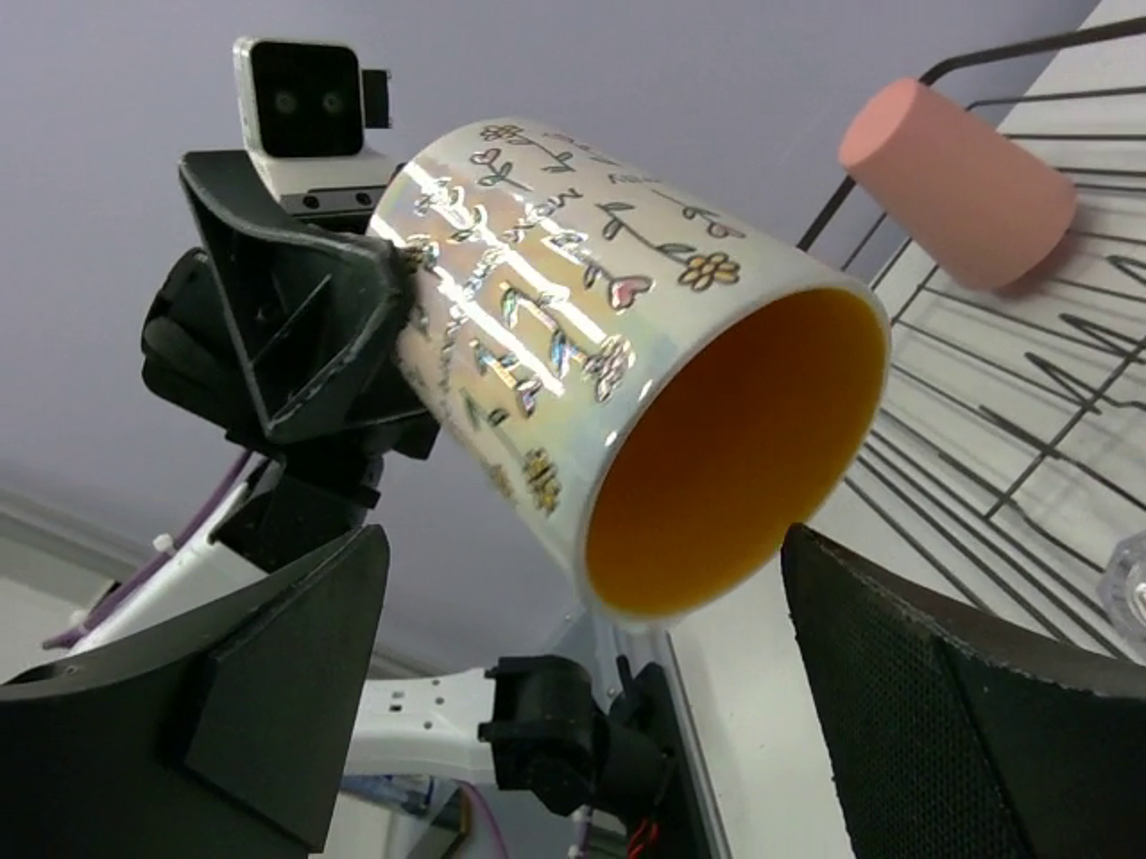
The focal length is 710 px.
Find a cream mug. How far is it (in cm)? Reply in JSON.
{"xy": [658, 376], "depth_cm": 11.6}
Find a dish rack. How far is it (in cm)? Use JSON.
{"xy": [1000, 464], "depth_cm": 40.8}
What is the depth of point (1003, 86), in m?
0.581
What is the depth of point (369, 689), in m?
0.486
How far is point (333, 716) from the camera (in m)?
0.118
